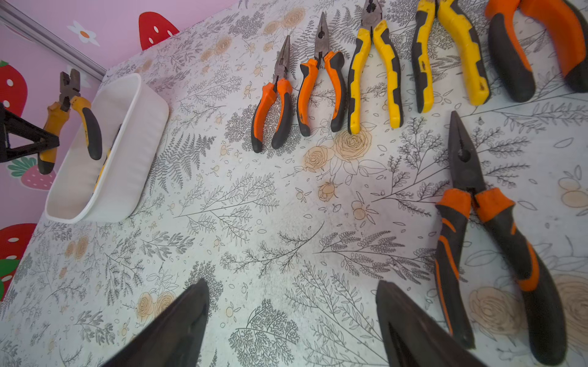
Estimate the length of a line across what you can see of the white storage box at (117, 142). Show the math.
Actual size ≈ 21.3 cm
Edge pixels: (83, 219), (144, 84)
Size in the image = √((144 - 83)² + (219 - 84)²) = 148 px
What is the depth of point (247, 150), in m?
0.28
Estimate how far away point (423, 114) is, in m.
0.20
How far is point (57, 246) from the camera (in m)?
0.41
